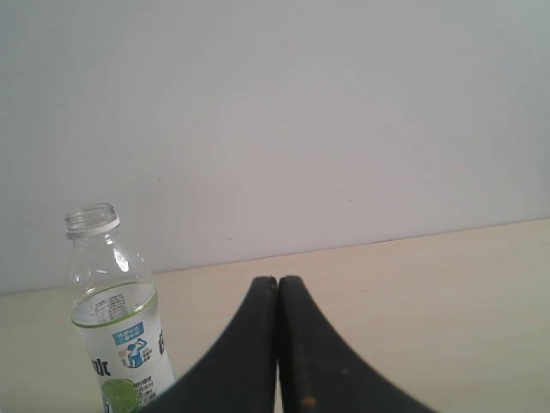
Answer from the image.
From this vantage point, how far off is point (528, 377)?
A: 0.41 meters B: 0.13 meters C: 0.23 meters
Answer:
A
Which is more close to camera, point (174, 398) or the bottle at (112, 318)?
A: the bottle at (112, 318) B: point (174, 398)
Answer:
B
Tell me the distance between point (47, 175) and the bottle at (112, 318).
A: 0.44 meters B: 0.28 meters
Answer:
A
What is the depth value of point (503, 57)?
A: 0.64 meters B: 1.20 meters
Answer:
A
